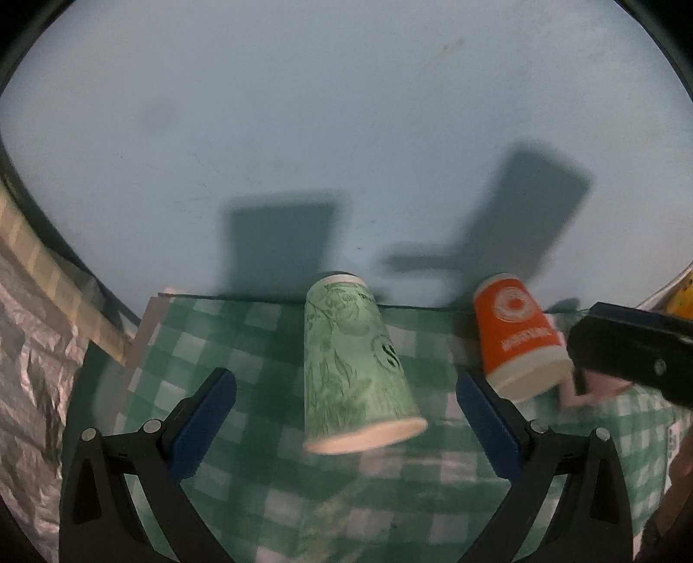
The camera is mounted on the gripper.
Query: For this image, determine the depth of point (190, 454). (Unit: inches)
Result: I'd estimate 2.4 inches.
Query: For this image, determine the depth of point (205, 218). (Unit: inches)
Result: I'd estimate 7.7 inches.
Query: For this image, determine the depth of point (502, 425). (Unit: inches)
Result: I'd estimate 2.6 inches.
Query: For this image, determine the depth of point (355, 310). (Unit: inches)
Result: I'd estimate 7.6 inches.
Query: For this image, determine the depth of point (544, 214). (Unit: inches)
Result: I'd estimate 6.6 inches.
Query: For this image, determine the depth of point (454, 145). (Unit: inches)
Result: I'd estimate 5.4 inches.
